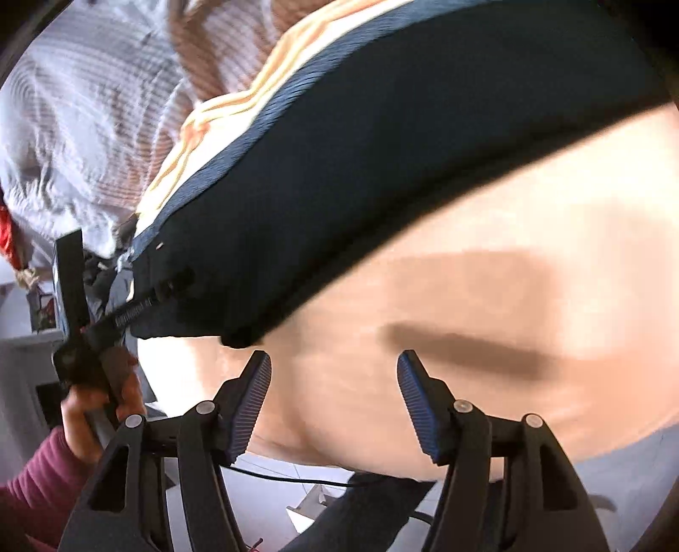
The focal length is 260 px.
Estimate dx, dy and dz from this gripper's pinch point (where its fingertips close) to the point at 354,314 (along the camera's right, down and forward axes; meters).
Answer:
(0.009, -0.020, 0.038)

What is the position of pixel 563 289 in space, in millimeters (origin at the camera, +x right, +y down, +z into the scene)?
(111, 1, 96)

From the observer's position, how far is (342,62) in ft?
0.511

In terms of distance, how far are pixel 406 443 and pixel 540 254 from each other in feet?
0.453

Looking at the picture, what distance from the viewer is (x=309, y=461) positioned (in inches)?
8.55

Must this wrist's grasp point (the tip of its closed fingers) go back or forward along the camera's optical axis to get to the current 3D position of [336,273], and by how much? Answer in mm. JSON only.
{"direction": "forward", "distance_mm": 51}

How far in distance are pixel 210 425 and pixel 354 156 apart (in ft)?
0.565

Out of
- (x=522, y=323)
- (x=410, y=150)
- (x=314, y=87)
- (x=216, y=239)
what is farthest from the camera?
(x=216, y=239)

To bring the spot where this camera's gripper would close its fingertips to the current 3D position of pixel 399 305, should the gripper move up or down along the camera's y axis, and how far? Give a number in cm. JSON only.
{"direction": "up", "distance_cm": 2.7}

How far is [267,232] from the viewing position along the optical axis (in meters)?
0.219

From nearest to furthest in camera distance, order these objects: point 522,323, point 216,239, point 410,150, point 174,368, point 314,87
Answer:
point 522,323
point 410,150
point 314,87
point 216,239
point 174,368

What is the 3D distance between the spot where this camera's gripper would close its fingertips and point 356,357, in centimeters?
3.9

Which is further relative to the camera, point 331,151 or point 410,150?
point 331,151

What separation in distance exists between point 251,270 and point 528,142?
233mm

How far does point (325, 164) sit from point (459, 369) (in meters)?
0.163

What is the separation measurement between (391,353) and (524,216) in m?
0.110

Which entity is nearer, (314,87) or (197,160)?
(314,87)

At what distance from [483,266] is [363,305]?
76mm

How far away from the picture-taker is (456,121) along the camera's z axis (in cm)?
12.1

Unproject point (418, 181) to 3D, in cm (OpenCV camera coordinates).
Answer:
(4.7, -6.2, 14.2)

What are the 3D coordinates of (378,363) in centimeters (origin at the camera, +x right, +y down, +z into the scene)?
(2.4, 4.6, 15.6)

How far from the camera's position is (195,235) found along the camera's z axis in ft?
0.910

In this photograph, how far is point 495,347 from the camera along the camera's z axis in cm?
11.7

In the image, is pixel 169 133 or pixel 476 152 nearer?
pixel 476 152

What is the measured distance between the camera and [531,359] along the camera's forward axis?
0.344ft

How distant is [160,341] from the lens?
1.186 feet

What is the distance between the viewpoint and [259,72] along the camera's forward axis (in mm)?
235
